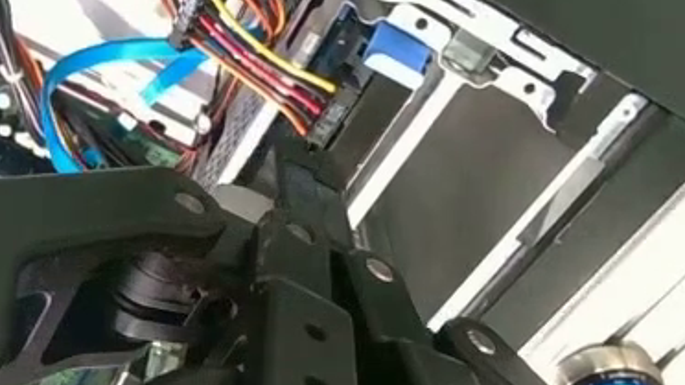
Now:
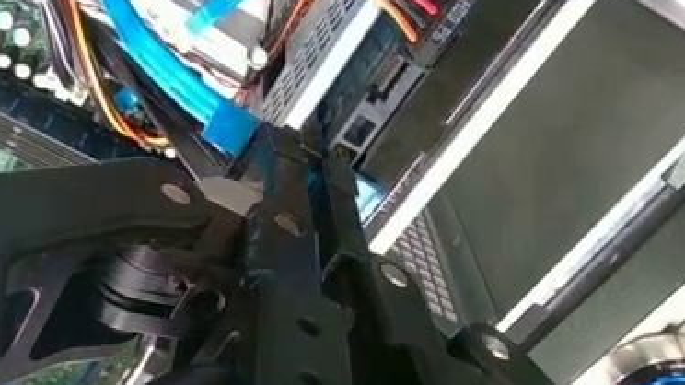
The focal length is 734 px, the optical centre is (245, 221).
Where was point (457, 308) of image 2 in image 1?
hidden
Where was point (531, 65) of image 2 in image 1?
[406, 148]
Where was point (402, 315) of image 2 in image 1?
on the gripper
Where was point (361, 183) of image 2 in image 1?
hidden
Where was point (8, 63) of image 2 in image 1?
out of view
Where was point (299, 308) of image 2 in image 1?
on the gripper
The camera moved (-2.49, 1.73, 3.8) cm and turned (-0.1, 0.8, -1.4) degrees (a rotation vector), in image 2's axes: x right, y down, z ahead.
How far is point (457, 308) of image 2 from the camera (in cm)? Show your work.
In image 1: hidden, so can't triangulate
Depth by eye ≈ 25.5 cm
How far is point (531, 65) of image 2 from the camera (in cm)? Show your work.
In image 1: (406, 148)
Lens distortion: small
Without the rotation = (406, 148) rotated by (0.1, -0.8, 1.4) degrees = (397, 151)
Disparity in x = 397 - 531 = -134 px
Pixels from centre = 397 - 245 = 152 px
Depth = (focal length * move right - pixels from centre * move ahead) / disparity = (734 * (-2.49) - 152 * 3.8) / (-134) = (-1827.66 - 577.6) / (-134) = -2405.26 / (-134) = 17.9 cm
